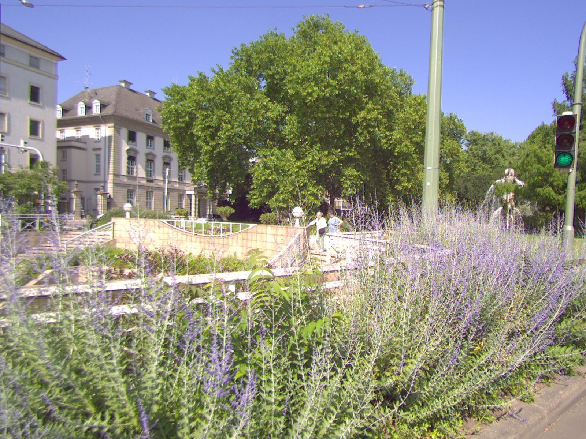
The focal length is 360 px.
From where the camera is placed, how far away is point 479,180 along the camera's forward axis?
2525 inches

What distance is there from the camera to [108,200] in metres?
51.6

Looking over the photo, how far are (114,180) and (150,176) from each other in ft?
20.8

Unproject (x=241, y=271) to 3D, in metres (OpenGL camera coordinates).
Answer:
(-1.78, -1.73, -12.63)

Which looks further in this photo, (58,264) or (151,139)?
(151,139)

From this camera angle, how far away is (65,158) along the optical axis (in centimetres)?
5247

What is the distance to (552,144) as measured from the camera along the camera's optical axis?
17.9 ft

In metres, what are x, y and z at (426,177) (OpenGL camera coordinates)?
(3.51, 1.05, -9.28)

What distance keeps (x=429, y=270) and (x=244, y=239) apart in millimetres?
13847

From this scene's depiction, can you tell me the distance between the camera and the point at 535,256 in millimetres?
3123

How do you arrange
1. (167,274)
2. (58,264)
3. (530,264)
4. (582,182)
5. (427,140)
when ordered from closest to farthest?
(530,264) < (167,274) < (427,140) < (58,264) < (582,182)

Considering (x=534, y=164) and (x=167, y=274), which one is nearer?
(x=167, y=274)

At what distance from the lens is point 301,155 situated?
1266 inches

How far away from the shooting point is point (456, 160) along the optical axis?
52334 mm

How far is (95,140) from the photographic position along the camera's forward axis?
2082 inches

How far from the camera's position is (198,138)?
95.4ft

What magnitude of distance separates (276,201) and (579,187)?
25.5 metres

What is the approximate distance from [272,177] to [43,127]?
32372mm

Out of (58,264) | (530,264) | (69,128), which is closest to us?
(530,264)

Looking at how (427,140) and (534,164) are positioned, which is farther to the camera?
(534,164)

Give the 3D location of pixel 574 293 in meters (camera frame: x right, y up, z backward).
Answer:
(2.99, -0.76, -3.65)

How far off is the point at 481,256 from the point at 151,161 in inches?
2377

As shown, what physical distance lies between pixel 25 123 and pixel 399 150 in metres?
40.6
